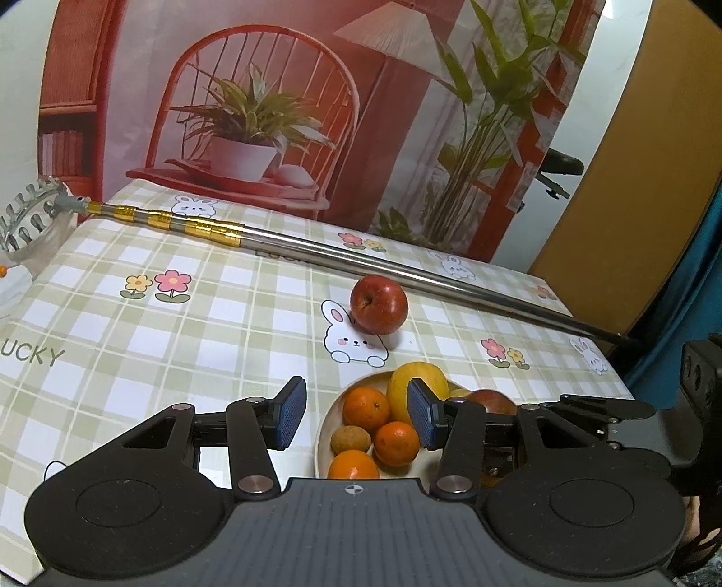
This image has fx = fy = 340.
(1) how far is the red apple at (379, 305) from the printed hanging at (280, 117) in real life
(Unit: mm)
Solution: Roughly 476 millimetres in a straight line.
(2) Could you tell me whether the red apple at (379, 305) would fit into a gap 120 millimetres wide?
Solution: yes
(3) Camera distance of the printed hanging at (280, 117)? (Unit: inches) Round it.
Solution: Depth: 23 inches.
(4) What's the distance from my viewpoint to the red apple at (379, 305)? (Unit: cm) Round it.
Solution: The depth is 35 centimetres.
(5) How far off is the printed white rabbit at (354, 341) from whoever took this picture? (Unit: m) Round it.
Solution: 0.36 metres or so.
